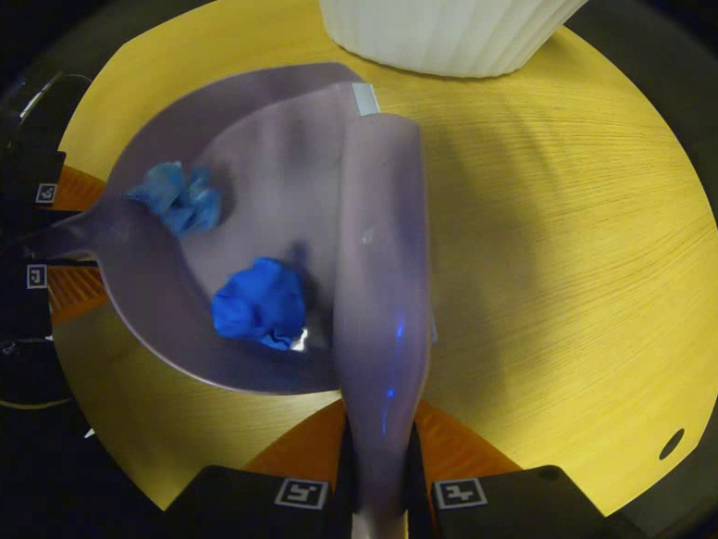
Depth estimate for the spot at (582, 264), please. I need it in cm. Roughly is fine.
About 14 centimeters.
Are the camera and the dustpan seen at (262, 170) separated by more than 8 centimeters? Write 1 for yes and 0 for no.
1
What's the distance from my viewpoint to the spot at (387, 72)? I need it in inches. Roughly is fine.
Roughly 6 inches from the viewpoint.
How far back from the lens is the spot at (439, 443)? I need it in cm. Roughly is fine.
Roughly 9 centimeters.
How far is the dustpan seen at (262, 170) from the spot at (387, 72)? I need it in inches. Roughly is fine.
It comes to 4 inches.
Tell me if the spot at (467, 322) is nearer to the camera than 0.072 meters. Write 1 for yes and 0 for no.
0
